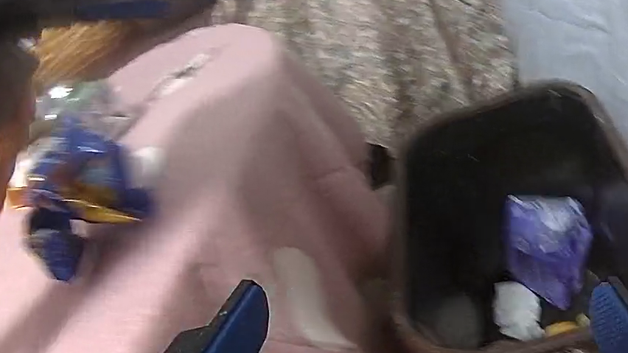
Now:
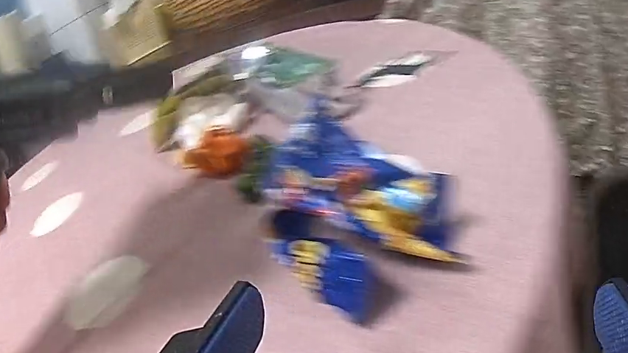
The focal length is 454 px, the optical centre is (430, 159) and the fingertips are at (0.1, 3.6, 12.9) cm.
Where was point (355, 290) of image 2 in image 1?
[65, 262]
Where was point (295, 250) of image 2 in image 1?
[33, 239]
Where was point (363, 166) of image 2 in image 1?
[73, 157]
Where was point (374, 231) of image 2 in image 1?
[74, 208]
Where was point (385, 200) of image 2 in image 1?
[86, 181]
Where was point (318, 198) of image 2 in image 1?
[44, 193]
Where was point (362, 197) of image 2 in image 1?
[70, 183]
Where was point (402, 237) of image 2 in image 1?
[97, 209]
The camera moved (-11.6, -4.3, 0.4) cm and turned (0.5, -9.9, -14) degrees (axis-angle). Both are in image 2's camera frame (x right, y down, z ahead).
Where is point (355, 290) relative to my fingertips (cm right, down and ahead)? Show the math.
Same point in image 1: (65, 262)
Lens distortion: too large to triangulate
Depth by eye ~ 17.8 cm
Right of the camera ~ -3.0 cm
Down from the camera ~ 5.4 cm
Offset = (right, down, depth) - fingertips = (-3.0, 5.4, 17.8) - (0.1, 3.6, 12.9) = (-3.1, 1.8, 4.9) cm
Would the fingertips close on that exact spot? no
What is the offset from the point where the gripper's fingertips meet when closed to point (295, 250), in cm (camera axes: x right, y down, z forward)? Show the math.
Same point in image 1: (33, 239)
Lens distortion: too large to triangulate
Depth by eye ~ 18.9 cm
Right of the camera ~ -5.9 cm
Down from the camera ~ 4.0 cm
Offset = (right, down, depth) - fingertips = (-5.9, 4.0, 18.9) - (0.1, 3.6, 12.9) = (-6.0, 0.4, 6.0) cm
Would the fingertips close on that exact spot? no
